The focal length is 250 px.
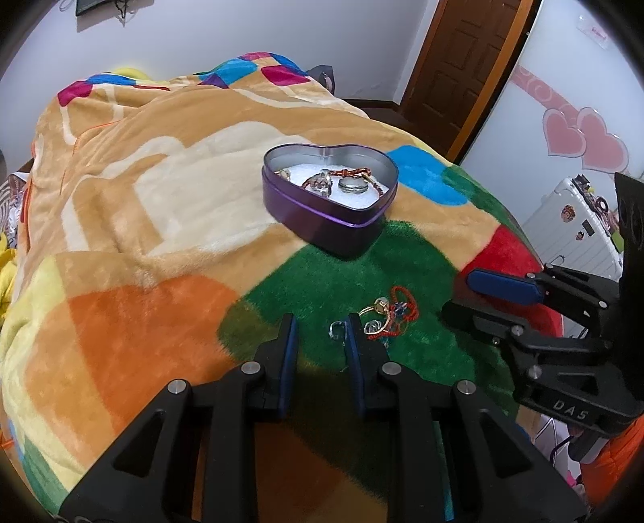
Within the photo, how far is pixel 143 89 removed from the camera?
1.010 feet

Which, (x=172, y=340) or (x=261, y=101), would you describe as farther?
(x=261, y=101)

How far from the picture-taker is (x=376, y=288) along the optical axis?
0.145 meters

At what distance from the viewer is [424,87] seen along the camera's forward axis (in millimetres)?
1527

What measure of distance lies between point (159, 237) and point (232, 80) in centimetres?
59.8

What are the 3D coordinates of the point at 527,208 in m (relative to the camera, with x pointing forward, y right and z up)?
(0.806, 0.911, 0.226)

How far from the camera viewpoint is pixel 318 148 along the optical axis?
0.616ft

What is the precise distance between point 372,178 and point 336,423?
0.166 meters

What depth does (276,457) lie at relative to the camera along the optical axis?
7.4 centimetres

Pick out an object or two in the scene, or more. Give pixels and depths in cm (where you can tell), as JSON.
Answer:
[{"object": "white suitcase", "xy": [572, 225]}, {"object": "purple heart-shaped tin", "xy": [322, 217], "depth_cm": 14.0}, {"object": "small metal hook", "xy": [336, 328], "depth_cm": 12.7}, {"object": "wooden door", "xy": [463, 60]}]

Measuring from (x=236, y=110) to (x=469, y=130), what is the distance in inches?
43.60

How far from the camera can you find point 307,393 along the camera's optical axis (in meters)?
0.102

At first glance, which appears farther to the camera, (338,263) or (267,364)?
(338,263)

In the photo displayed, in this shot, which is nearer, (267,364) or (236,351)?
(267,364)

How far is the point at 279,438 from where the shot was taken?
0.081 metres

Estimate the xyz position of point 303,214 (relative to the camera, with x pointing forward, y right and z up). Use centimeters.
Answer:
(14.7, -1.1, 2.7)

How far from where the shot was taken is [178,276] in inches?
5.10

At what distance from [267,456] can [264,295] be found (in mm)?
83
